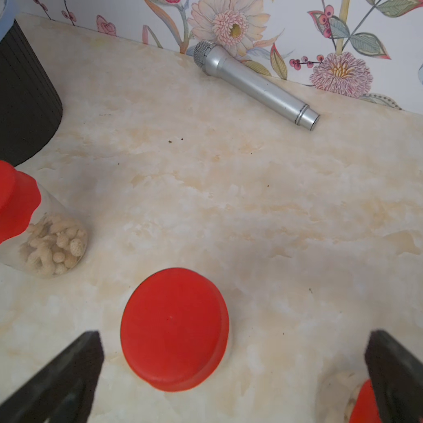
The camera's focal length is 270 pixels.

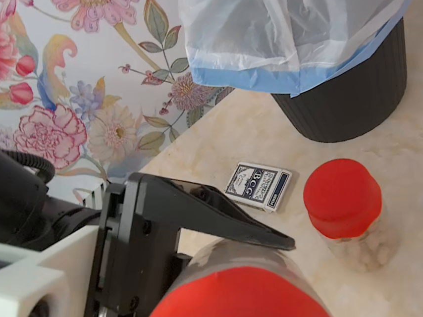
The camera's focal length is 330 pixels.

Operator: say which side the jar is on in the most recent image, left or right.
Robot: right
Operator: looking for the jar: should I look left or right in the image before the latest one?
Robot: left
